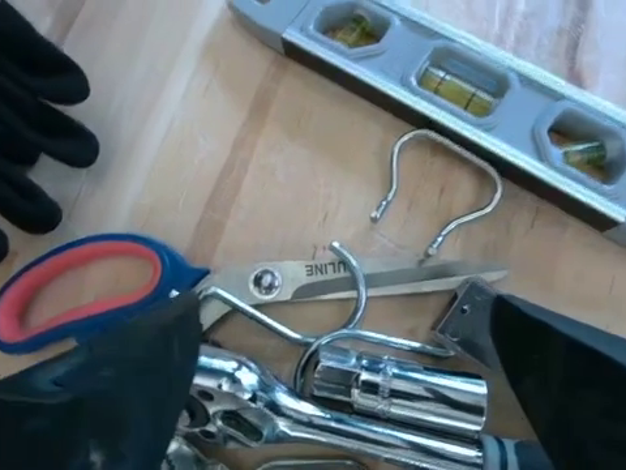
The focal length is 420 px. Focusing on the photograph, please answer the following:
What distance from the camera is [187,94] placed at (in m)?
0.197

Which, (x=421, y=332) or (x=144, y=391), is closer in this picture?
(x=144, y=391)

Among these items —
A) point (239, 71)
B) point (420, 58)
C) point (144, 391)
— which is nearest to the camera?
point (144, 391)

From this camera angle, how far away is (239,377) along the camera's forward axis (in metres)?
0.141

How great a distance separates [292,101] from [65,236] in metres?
0.118

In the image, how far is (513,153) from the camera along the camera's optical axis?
163mm

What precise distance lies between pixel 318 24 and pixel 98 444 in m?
0.179

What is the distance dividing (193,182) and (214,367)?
0.274 feet

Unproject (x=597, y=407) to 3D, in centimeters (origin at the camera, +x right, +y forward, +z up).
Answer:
(4.8, 7.3, -2.9)

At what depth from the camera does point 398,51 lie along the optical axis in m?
0.179

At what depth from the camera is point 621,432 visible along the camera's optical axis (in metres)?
0.068

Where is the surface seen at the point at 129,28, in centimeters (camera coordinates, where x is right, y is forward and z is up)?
(-9.3, 21.0, 10.5)

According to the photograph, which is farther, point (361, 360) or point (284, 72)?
point (284, 72)

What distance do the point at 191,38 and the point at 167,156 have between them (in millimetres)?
63

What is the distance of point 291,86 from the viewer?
0.194 m

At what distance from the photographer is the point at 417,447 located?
137 millimetres

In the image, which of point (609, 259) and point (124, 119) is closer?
point (609, 259)

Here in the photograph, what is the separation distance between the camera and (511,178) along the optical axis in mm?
171

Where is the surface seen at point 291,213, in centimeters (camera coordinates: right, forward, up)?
(-0.9, 17.8, 0.9)

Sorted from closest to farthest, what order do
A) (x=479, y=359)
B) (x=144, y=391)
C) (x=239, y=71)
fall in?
(x=144, y=391), (x=479, y=359), (x=239, y=71)

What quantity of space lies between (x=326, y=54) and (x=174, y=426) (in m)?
0.153

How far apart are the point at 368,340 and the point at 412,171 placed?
0.237 ft

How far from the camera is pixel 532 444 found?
14.1 cm
